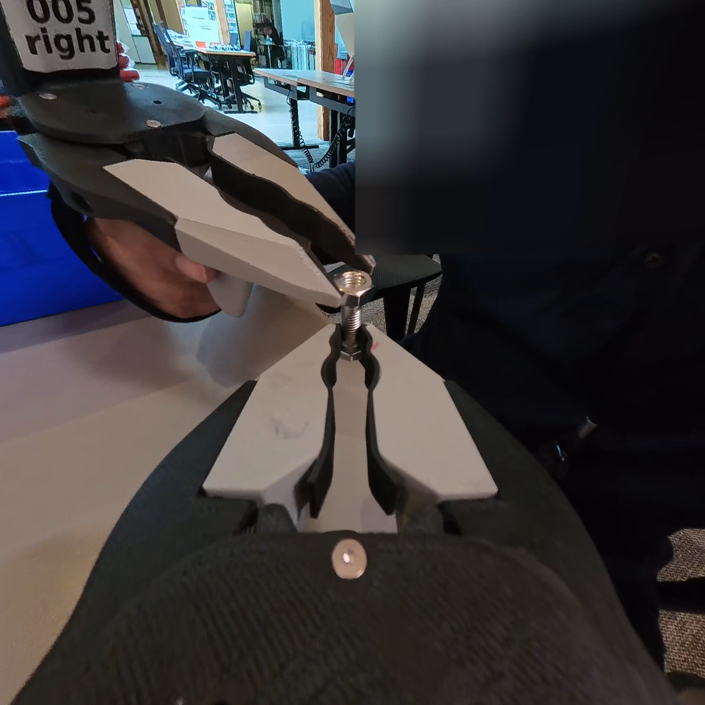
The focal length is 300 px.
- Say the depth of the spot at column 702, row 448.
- around 180 millimeters
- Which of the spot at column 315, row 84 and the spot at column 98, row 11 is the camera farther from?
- the spot at column 315, row 84
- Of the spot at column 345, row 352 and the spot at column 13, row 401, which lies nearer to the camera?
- the spot at column 345, row 352
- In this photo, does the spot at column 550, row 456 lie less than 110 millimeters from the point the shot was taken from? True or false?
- false
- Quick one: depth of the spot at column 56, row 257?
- around 237 millimeters
